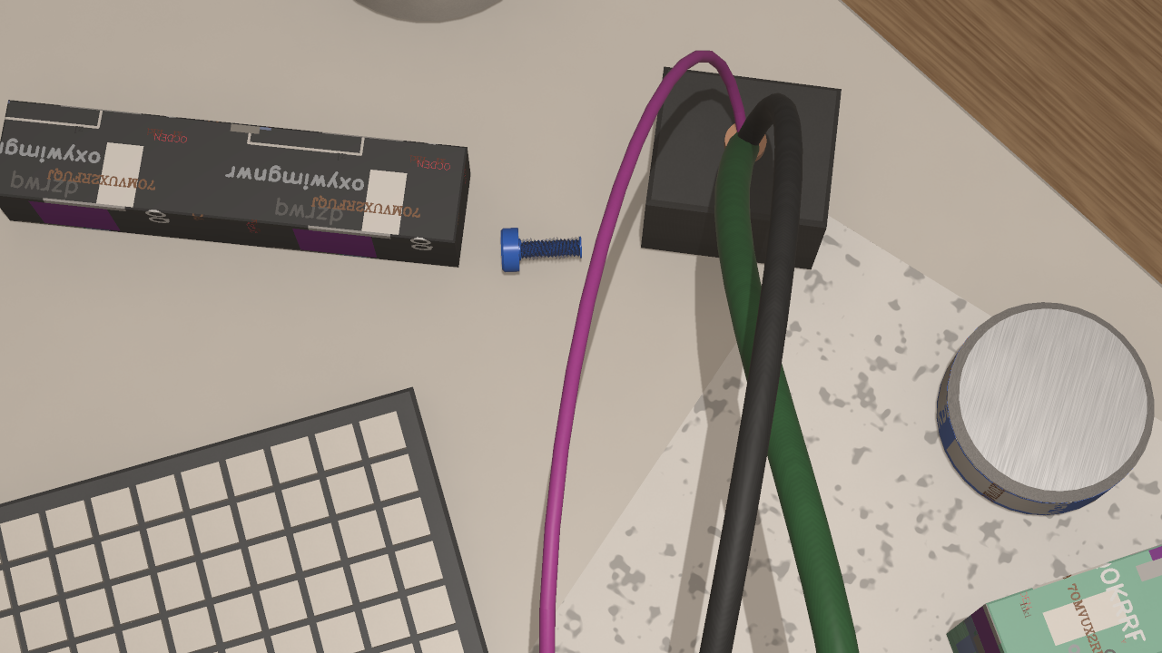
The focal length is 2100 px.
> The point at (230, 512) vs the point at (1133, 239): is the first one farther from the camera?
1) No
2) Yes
1) No
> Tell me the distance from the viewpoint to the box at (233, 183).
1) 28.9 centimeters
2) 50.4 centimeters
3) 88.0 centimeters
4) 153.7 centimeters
3) 88.0 centimeters
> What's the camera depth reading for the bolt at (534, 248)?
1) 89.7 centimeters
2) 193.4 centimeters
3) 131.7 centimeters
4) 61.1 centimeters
1) 89.7 centimeters
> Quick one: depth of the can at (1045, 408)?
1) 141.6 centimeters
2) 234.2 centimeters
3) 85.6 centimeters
3) 85.6 centimeters
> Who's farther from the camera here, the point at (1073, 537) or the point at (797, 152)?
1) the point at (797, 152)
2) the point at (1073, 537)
2) the point at (1073, 537)
